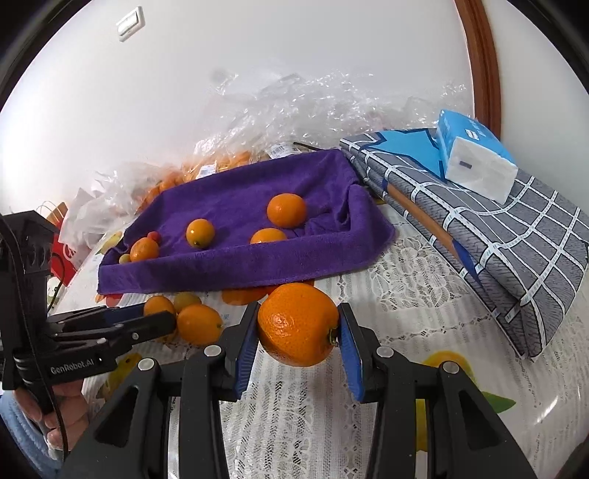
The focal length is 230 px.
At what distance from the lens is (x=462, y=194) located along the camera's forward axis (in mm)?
180

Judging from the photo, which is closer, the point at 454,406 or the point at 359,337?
the point at 454,406

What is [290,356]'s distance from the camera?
95 millimetres

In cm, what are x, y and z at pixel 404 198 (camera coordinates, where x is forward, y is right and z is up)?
(19.7, 10.1, 5.0)

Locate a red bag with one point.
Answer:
[61, 251]

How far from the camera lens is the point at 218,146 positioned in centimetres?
42.8

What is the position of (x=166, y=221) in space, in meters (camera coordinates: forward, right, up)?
(0.335, -0.225, 0.049)

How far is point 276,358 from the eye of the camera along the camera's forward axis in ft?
0.33

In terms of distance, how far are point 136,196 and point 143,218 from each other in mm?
121

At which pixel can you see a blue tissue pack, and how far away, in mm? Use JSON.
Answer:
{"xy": [475, 155], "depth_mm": 167}

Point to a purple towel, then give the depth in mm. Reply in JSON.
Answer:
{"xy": [236, 273], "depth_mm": 183}

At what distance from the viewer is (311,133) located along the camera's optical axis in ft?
1.19

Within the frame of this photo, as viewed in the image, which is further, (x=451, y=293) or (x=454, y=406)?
(x=451, y=293)

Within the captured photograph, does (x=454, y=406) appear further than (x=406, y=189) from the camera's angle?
No

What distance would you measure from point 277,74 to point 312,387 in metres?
0.52

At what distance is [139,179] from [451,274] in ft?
1.75

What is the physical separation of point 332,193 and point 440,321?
18.3 centimetres

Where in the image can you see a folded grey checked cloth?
(497,236)

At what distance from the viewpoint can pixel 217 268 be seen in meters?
0.18

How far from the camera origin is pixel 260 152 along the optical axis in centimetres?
38.1

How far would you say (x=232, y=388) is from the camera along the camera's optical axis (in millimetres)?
62
